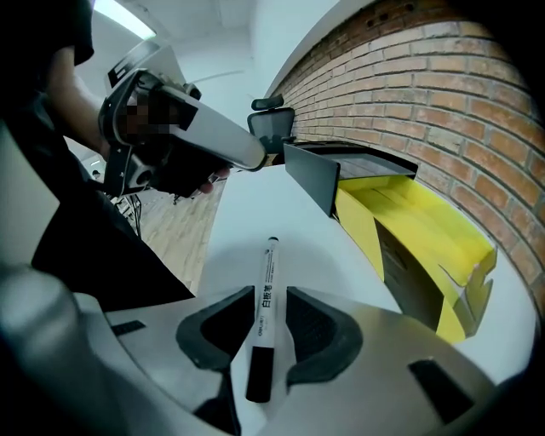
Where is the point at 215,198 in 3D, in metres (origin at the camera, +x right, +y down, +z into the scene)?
(-0.841, -0.345, 1.783)

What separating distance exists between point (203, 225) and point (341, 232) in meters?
1.419

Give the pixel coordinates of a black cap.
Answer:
(260, 375)

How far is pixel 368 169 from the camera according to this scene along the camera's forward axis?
0.172m

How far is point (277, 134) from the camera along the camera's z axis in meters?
1.173

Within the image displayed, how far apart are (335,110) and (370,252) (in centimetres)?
83.7

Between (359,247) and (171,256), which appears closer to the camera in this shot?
(359,247)

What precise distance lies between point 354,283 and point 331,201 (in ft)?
0.364

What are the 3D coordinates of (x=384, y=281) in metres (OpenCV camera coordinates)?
(0.113, 0.059, 0.098)

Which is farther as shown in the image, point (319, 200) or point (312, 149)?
point (312, 149)

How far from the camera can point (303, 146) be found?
0.877ft

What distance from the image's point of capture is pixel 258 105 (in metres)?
1.043

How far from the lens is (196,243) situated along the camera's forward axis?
1091 mm

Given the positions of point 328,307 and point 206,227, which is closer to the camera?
point 328,307

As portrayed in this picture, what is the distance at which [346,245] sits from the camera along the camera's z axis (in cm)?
14.4

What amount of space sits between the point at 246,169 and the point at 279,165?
0.363m

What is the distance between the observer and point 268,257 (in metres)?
0.138

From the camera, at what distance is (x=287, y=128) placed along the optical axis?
1.104m
